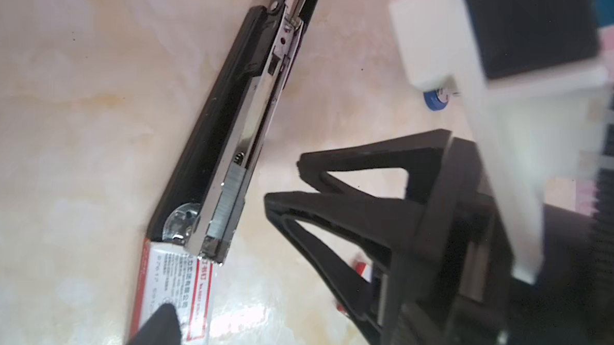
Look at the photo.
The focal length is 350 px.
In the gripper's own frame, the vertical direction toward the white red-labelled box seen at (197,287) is down.
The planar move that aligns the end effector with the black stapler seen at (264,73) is 10 mm left and 24 mm up.
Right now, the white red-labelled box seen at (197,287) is 119 mm from the gripper tips.
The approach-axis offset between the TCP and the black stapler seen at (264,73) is 126 mm.
